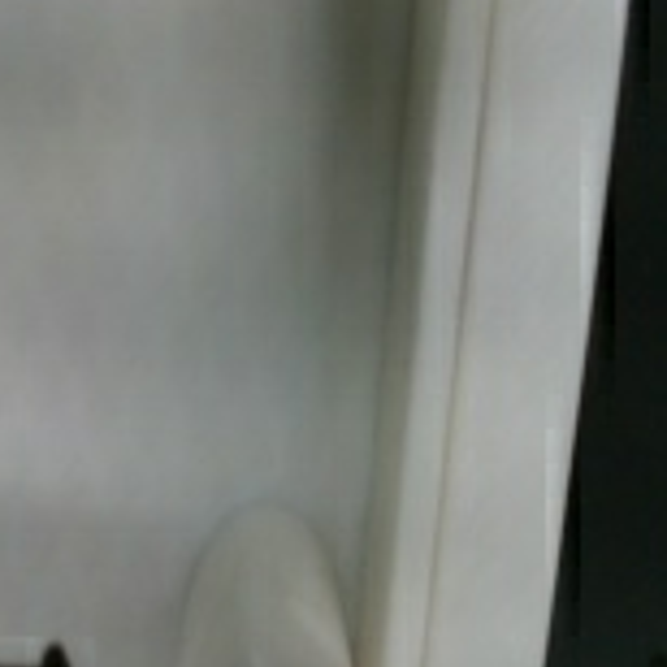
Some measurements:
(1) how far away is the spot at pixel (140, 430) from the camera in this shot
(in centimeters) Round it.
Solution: That's 13 centimeters.
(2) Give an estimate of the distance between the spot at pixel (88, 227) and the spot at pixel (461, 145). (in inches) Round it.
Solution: Looks like 3 inches.
